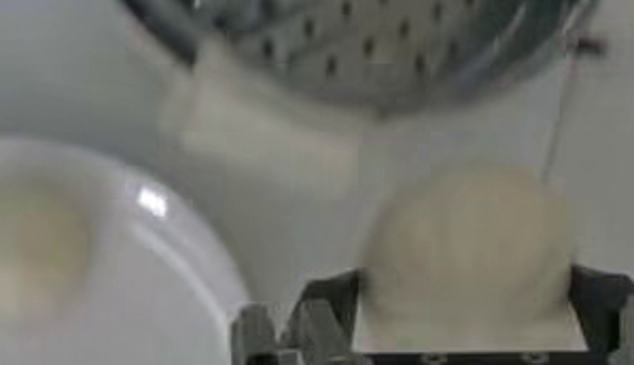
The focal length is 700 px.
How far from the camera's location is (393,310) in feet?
0.75

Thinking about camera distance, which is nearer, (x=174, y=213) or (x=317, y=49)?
(x=317, y=49)

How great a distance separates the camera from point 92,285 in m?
0.49

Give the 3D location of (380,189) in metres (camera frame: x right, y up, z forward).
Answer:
(0.052, -0.005, 0.554)

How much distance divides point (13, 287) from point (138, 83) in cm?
15.0

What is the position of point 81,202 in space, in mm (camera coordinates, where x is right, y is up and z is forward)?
(-146, -11, 477)

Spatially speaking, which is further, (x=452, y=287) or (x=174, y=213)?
(x=174, y=213)

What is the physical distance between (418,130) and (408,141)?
0.042 feet

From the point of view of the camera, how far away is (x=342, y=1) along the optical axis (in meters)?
0.39

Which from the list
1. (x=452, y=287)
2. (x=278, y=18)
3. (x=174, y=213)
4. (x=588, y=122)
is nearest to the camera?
(x=452, y=287)

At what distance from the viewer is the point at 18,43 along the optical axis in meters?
0.48

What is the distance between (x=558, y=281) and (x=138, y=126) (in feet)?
1.14

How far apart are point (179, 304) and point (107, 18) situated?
0.651 ft

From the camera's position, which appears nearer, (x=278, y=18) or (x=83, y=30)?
(x=278, y=18)

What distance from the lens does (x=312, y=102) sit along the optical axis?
32.5cm

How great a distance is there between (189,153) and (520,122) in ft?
0.90

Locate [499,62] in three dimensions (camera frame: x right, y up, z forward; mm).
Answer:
(102, 67, 377)

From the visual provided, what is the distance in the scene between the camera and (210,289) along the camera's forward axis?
0.50 meters

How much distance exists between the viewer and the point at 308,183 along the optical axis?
338 mm

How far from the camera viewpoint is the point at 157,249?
493 millimetres

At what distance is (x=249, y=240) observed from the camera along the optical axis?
526mm

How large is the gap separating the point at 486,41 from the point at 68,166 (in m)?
0.27

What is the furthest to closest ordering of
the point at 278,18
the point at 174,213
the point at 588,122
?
the point at 588,122 → the point at 174,213 → the point at 278,18
